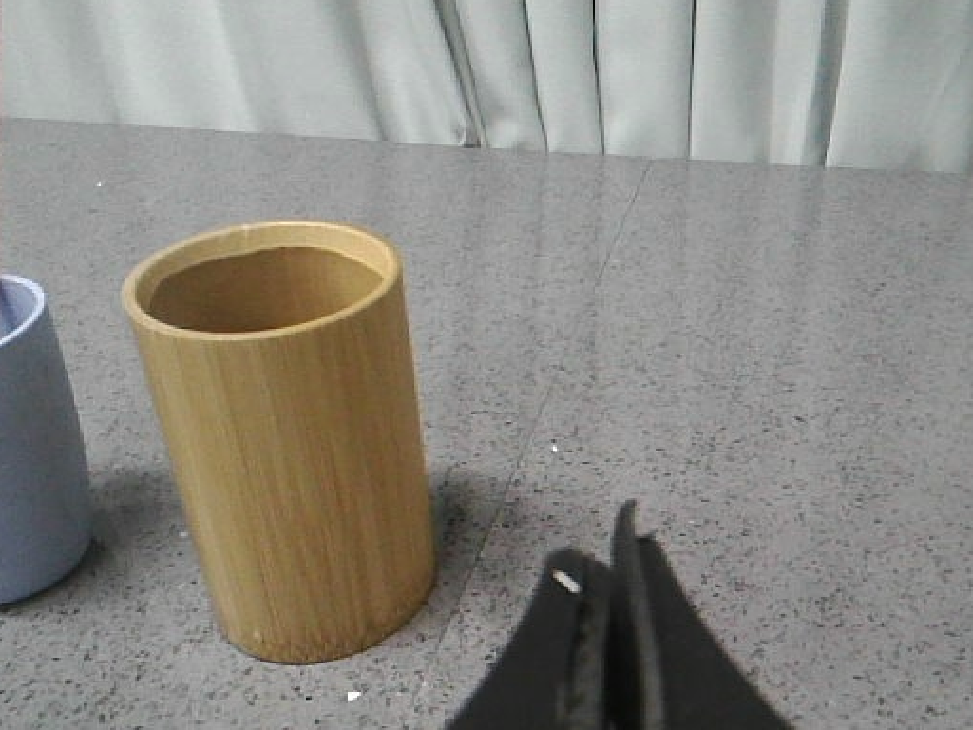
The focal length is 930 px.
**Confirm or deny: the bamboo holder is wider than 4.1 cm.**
yes

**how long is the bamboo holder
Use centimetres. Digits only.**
15.0

